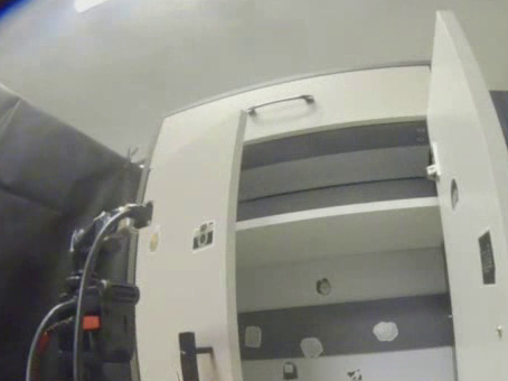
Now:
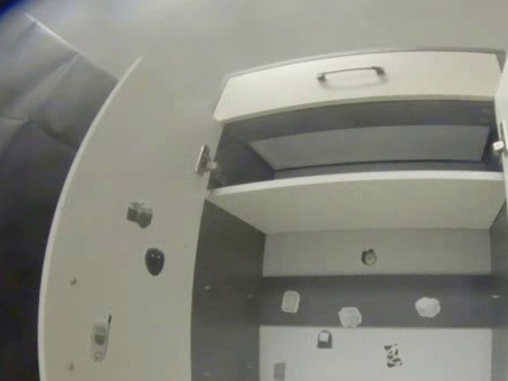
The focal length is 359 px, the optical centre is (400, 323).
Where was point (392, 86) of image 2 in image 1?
[323, 115]
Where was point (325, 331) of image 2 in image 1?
[289, 362]
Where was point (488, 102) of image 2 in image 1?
[421, 121]
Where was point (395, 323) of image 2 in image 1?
[355, 349]
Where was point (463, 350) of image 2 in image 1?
[425, 369]
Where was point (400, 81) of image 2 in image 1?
[330, 108]
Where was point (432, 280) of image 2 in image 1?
[387, 304]
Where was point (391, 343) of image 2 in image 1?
[353, 369]
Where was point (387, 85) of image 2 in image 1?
[318, 114]
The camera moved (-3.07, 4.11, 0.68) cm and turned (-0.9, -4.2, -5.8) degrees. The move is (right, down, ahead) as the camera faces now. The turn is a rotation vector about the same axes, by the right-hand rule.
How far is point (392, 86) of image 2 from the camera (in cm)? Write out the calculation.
Same point in image 1: (323, 115)
Lens distortion: too large to triangulate
Depth ≈ 41.6 cm
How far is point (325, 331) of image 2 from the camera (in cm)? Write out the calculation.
Same point in image 1: (289, 362)
Lens distortion: too large to triangulate
Depth ≈ 72.2 cm
